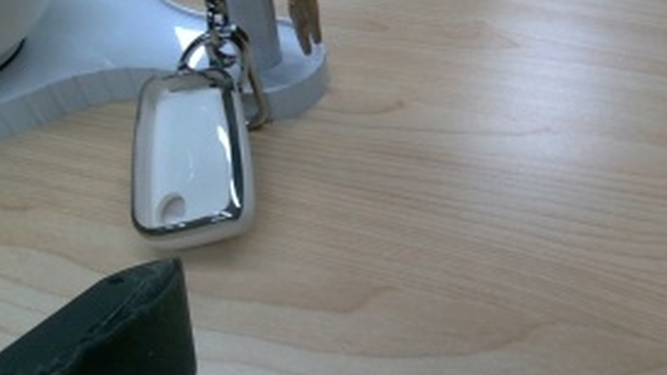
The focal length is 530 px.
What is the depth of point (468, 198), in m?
0.204
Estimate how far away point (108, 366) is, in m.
0.065
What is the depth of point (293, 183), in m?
0.204
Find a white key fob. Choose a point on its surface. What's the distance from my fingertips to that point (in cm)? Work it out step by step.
Where the fingertips would meet: pixel (449, 276), depth ≈ 11.2 cm
White key fob: pixel (191, 152), depth ≈ 17.8 cm
Forward = object depth − fingertip depth = 17.8 − 11.2 = 6.6 cm
Right of the fingertips ≈ -8.2 cm
Down from the fingertips ≈ -3.8 cm
Distance = √(forward² + right² + down²) = √(6.6² + (-8.2)² + (-3.8)²) = 11.2 cm
